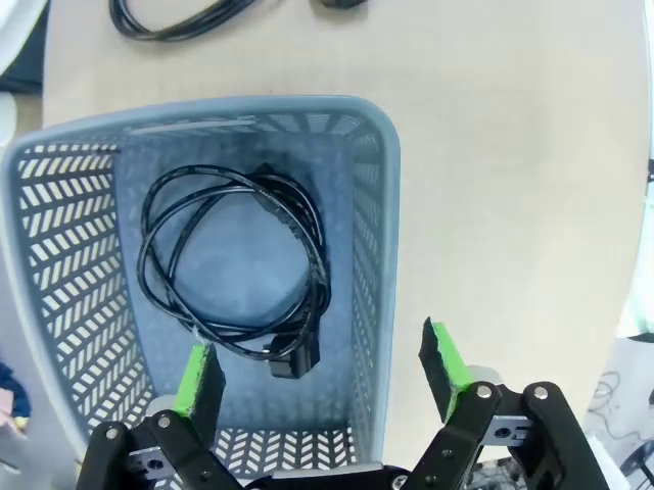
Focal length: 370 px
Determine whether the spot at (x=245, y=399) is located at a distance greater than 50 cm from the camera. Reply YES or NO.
NO
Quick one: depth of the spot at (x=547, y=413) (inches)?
3.2
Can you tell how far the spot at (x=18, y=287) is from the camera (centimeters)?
17.5
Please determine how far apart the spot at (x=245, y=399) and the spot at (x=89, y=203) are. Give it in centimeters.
23.3
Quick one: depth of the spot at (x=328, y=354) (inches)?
12.8
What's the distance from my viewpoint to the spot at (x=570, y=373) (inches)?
13.3
